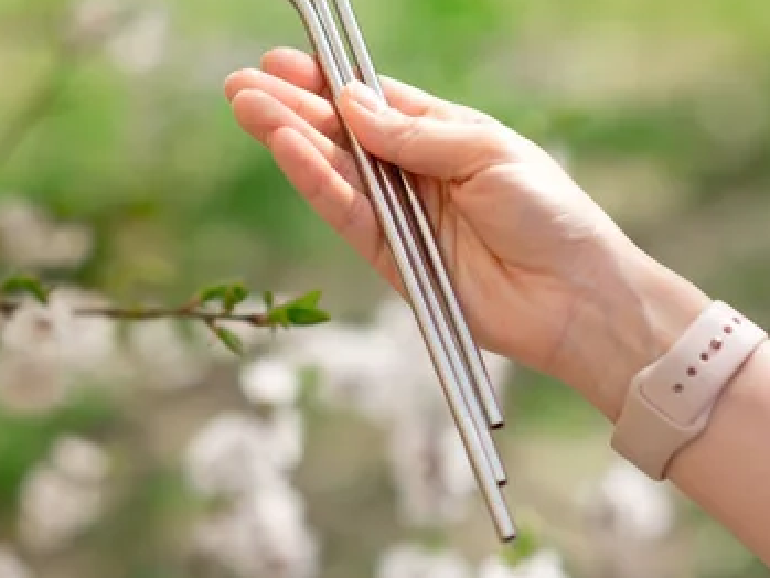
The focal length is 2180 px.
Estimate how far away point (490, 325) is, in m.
0.686
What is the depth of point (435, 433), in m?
0.907
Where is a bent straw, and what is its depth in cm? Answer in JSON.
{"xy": [385, 217], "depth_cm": 67.2}
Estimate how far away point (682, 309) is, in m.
0.658
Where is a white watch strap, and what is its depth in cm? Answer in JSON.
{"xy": [682, 389], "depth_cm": 64.6}
